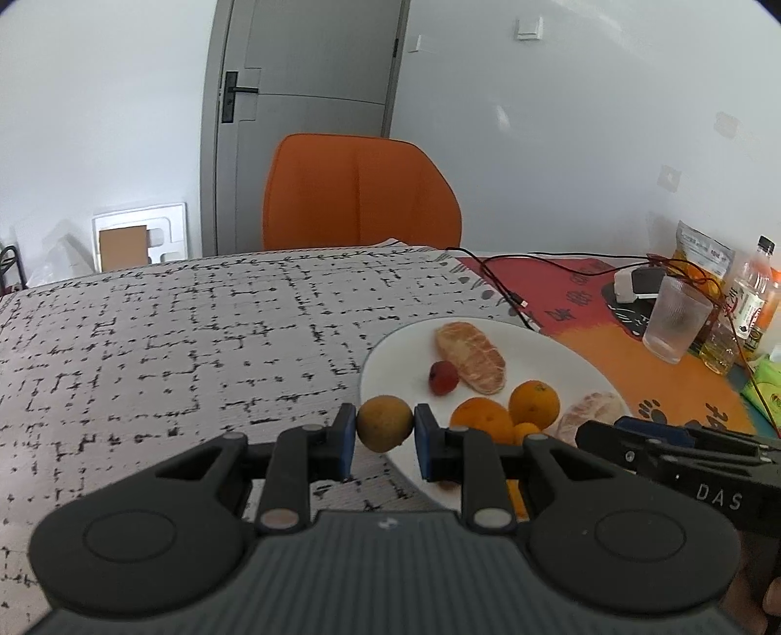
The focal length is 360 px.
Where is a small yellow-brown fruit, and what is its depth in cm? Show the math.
Position in the image: (385, 422)
Edges: (384, 395), (384, 452)
Span in the image = 452 - 395 = 57 px
True span: about 2.3 cm
Distance = focal length * true span / span in the image = 360 * 2.3 / 57 = 14.5 cm
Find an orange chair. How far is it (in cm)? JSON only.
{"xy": [359, 195], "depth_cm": 77.4}
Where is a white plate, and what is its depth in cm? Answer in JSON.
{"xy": [390, 356], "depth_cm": 26.2}
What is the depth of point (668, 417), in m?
0.293
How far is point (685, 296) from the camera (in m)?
0.358
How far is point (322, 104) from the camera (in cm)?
140.4
